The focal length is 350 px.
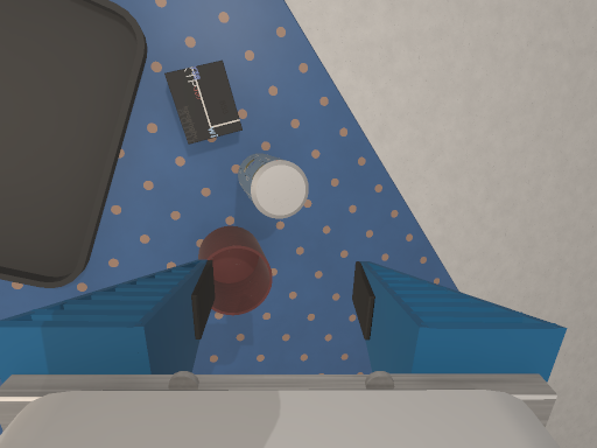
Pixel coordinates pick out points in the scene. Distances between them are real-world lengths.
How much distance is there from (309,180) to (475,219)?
1439 millimetres

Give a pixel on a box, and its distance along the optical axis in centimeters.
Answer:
(204, 102), 36.5 centimeters

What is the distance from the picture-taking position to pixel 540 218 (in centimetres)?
174.0

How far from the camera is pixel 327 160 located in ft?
1.491

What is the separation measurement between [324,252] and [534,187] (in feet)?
5.382

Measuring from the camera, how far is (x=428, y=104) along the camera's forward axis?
56.92 inches

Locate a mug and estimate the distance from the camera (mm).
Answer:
[237,270], 455 mm

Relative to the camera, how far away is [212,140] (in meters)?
0.414

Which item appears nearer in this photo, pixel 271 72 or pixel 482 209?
pixel 271 72

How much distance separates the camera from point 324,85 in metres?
0.431

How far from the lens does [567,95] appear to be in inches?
63.28

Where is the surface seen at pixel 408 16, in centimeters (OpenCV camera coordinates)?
(42.1, -79.0, 134.0)

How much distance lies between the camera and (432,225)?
1.590 metres

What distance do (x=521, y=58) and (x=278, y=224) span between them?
160.1cm

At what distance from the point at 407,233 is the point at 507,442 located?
0.482m

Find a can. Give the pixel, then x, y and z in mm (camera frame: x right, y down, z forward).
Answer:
[273, 184], at (-22, -34, 308)

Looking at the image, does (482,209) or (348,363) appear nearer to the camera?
(348,363)

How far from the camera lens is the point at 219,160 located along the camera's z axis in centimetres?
42.1

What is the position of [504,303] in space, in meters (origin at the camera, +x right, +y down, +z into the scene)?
(1.064, 0.413, 1.814)

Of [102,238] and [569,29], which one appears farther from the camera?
[569,29]
